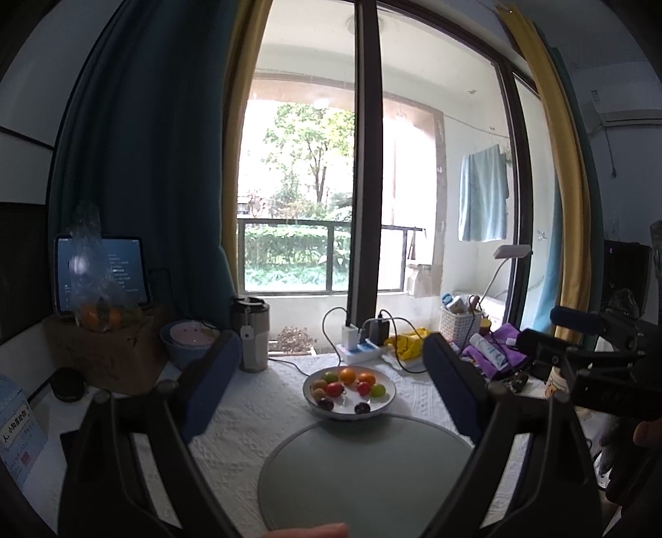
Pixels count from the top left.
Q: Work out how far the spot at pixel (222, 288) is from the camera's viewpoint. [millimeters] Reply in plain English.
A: The camera is separated from the spot at pixel (222, 288) by 519 millimeters.
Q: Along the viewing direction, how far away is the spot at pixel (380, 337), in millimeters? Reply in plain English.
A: The spot at pixel (380, 337) lies at roughly 638 millimeters from the camera.
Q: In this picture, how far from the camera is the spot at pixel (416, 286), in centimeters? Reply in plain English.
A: From where the picture was taken, the spot at pixel (416, 286) is about 233.9 centimeters away.
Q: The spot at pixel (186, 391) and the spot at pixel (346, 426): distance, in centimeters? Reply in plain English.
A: distance from the spot at pixel (186, 391) to the spot at pixel (346, 426) is roughly 38.1 centimeters
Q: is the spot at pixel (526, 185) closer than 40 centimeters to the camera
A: No.
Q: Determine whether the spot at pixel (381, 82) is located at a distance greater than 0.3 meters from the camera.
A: Yes.
